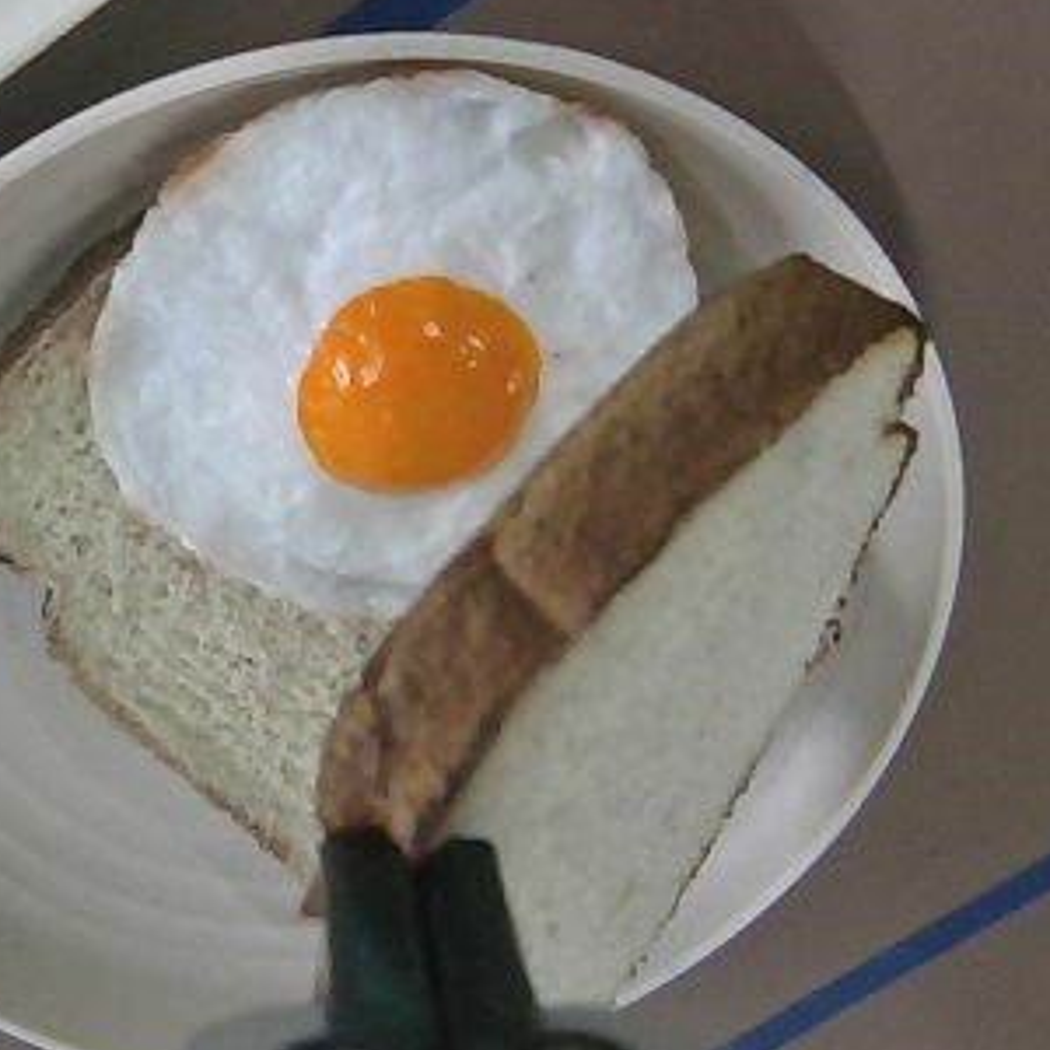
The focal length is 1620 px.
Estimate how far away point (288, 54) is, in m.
0.219
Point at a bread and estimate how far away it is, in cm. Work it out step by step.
Position in the image: (579, 698)
Edges: (489, 837), (836, 274)
Span in pixels = sqrt((836 - 489)**2 + (837 - 274)**2) = 661 px
Real span ~ 7.0 cm
Depth = focal length * real span / span in pixels = 1620 * 7.0 / 661 = 17.2 cm
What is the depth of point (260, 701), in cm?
27.3
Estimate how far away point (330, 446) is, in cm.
24.1
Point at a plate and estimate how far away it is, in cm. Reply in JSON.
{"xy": [12, 848], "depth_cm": 28.9}
